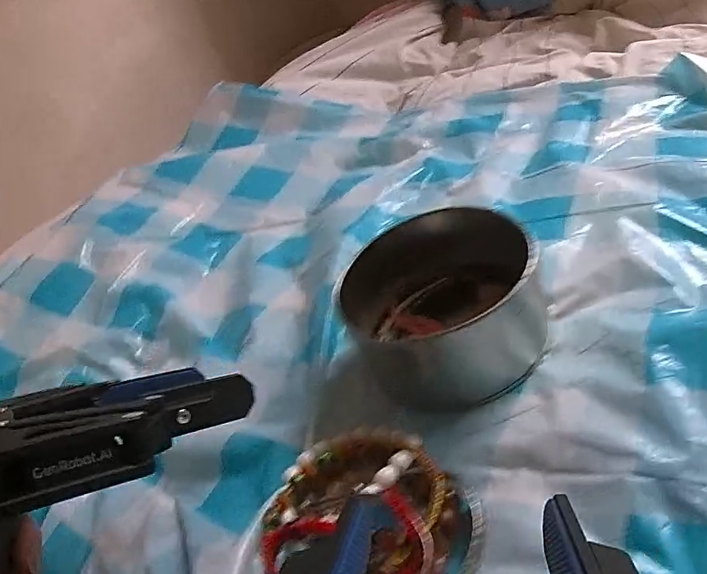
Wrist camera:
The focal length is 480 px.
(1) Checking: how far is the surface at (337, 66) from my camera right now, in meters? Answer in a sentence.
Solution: From the lens, the surface at (337, 66) is about 0.713 meters away.
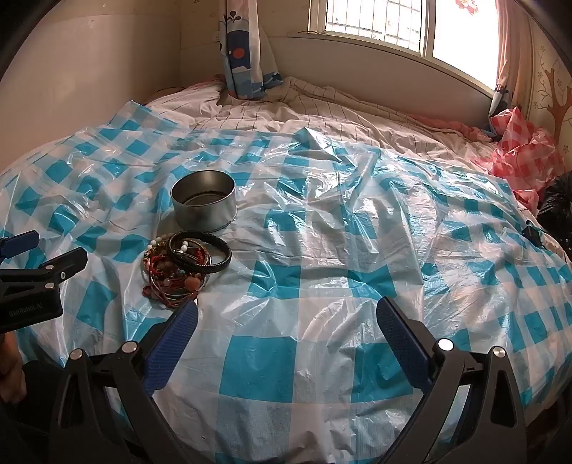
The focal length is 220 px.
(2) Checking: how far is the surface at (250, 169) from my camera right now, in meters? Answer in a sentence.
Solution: From the lens, the surface at (250, 169) is about 0.433 meters away.
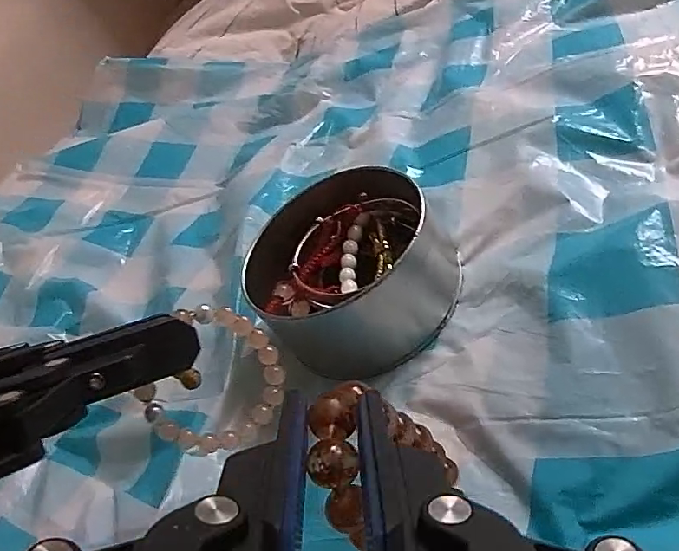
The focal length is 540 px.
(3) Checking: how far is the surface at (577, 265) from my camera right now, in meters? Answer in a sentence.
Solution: From the lens, the surface at (577, 265) is about 0.207 meters away.
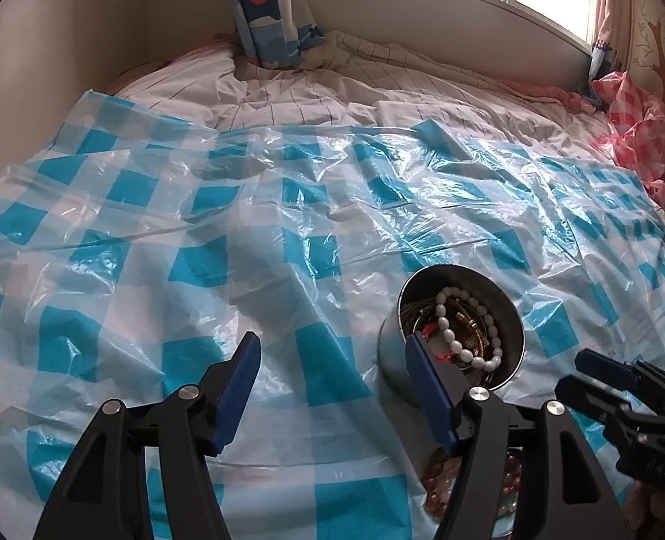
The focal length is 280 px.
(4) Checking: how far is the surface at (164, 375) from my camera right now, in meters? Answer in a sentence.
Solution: From the lens, the surface at (164, 375) is about 0.168 meters away.
